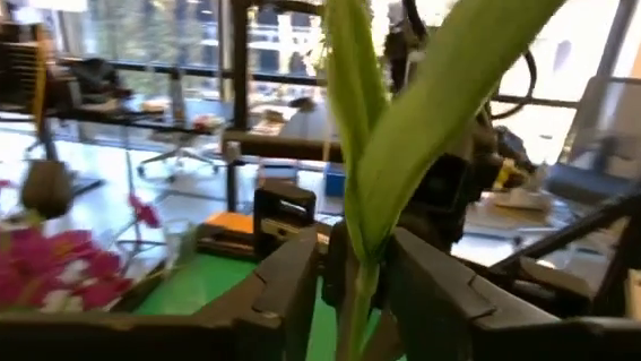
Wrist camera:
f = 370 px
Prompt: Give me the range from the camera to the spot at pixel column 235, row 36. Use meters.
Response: 0.966 meters.

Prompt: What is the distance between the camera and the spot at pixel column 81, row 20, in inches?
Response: 132.9 inches.

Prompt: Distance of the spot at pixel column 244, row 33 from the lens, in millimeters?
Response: 967 millimeters.

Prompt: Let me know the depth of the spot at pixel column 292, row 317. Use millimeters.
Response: 64 millimeters.

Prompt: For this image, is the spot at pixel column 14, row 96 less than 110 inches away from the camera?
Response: Yep.

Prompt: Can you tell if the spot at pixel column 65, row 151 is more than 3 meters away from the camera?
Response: Yep.

